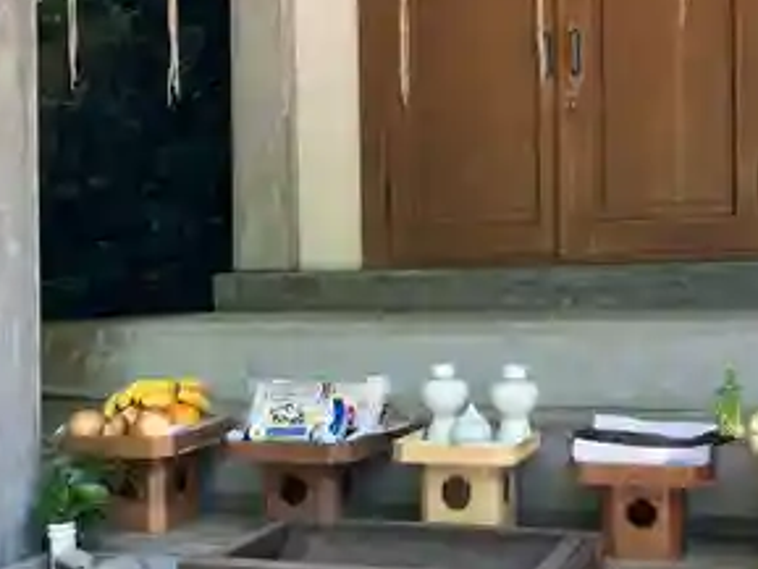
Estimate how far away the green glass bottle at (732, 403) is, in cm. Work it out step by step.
Endpoints: (727, 368), (735, 439)
True size ≈ 11.6 cm
Apparent size = √((735 − 727)² + (439 − 368)²) = 71 px
Focal length ≈ 1230 px
Depth = focal length × true size / apparent size = 1230 × 11.6 / 71 = 201.0 cm
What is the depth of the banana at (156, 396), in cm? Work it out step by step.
Endpoints: (136, 394), (176, 394)
True size ≈ 7.4 cm
Apparent size = 176 − 136 = 40 px
Depth = focal length × true size / apparent size = 1230 × 7.4 / 40 = 227.6 cm
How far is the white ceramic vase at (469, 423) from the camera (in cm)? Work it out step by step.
Endpoints: (471, 402), (471, 444)
True size ≈ 6.9 cm
Apparent size = 444 − 402 = 42 px
Depth = focal length × true size / apparent size = 1230 × 6.9 / 42 = 202.1 cm
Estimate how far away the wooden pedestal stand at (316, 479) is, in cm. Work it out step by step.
Endpoints: (225, 444), (408, 430)
True size ≈ 32.3 cm
Apparent size = √((408 − 225)² + (444 − 430)²) = 184 px
Depth = focal length × true size / apparent size = 1230 × 32.3 / 184 = 215.9 cm
